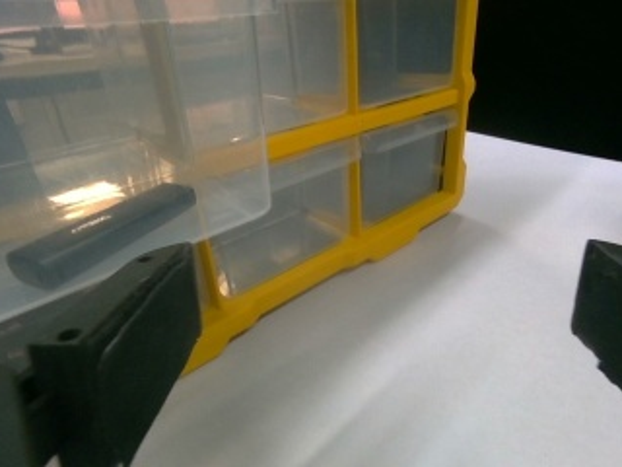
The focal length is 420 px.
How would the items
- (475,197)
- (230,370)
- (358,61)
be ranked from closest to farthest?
1. (230,370)
2. (358,61)
3. (475,197)

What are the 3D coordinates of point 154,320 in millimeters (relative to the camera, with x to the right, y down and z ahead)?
(-28, 16, 78)

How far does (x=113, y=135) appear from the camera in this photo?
193 millimetres

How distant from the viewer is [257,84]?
0.755 ft

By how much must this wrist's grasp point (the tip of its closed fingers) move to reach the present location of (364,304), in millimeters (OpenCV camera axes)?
(19, 42, 182)

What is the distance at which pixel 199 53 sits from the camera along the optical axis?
20.4cm

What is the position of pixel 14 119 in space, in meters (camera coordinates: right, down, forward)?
(-0.113, -0.044, 0.170)

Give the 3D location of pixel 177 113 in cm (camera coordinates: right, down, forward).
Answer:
(-6.3, -5.7, 20.6)

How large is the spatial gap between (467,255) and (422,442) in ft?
0.591

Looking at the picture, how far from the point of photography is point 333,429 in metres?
0.211

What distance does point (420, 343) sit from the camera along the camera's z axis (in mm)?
258

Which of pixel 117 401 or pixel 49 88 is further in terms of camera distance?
pixel 49 88

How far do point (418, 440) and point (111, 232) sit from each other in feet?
0.546

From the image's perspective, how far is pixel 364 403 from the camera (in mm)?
223

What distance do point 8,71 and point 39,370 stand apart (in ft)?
0.489

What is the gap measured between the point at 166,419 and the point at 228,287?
0.079 m

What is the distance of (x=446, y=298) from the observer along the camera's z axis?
0.295m

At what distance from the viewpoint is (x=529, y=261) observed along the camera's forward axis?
329mm

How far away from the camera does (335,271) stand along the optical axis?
31.4 cm

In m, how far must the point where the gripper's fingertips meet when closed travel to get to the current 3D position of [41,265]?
0.094

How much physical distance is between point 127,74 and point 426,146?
0.248 meters

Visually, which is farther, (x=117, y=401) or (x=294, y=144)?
(x=294, y=144)

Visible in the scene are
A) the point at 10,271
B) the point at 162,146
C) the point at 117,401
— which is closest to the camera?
the point at 117,401

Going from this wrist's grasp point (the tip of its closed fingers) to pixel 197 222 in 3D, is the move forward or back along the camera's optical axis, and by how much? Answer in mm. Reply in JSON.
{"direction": "forward", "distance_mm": 44}

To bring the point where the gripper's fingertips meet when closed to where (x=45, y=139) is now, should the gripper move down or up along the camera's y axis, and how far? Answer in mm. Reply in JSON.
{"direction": "up", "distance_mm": 46}

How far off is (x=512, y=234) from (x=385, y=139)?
15.8 cm

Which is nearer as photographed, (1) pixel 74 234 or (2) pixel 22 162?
(1) pixel 74 234
